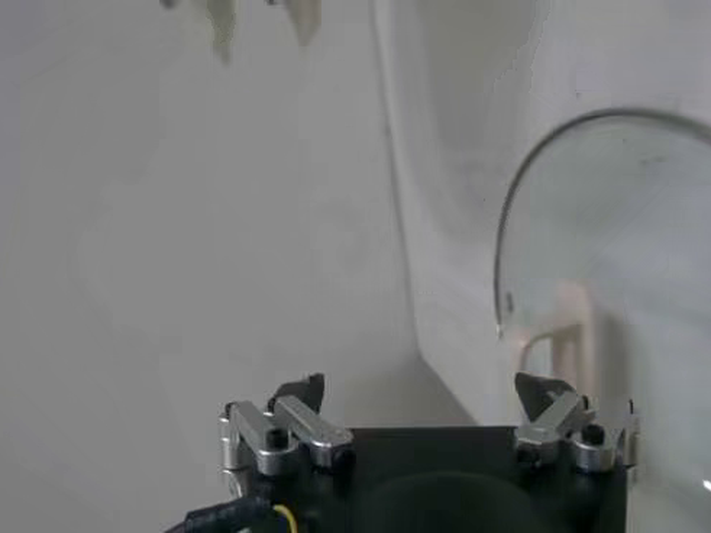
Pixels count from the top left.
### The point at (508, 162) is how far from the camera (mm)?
350 mm or so.

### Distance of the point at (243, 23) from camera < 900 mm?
yes

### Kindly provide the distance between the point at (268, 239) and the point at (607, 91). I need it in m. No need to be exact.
About 0.47 m.

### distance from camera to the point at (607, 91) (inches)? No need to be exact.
The point at (607, 91) sits about 9 in away.

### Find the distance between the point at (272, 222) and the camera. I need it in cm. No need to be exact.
Somewhere near 63 cm.

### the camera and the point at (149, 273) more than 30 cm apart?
yes

